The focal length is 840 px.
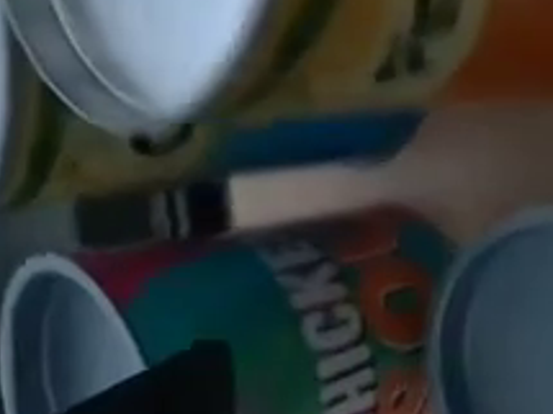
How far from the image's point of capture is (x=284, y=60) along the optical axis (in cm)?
9.1

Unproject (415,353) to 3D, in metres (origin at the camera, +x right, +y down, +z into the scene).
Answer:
(0.027, 0.028, 0.159)

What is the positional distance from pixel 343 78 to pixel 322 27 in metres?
0.01

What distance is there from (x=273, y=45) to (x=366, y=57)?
0.049 ft

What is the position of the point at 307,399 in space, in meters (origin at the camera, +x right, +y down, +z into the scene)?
(0.006, 0.032, 0.141)

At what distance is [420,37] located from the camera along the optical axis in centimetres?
10.0

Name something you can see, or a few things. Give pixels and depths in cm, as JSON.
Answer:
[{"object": "chicken-labelled can", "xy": [309, 379], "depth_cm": 14.2}]

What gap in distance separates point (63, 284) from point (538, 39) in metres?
0.09

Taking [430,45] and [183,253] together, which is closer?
[430,45]

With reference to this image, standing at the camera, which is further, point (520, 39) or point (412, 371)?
point (412, 371)

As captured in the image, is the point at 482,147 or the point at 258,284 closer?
the point at 258,284

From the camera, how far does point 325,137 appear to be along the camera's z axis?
0.17 m

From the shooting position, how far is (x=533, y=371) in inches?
5.57

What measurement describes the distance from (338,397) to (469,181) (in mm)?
63

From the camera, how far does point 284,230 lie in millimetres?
166

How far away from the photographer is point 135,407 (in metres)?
0.09

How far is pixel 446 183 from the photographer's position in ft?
0.61

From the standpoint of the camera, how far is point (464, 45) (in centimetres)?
10.6
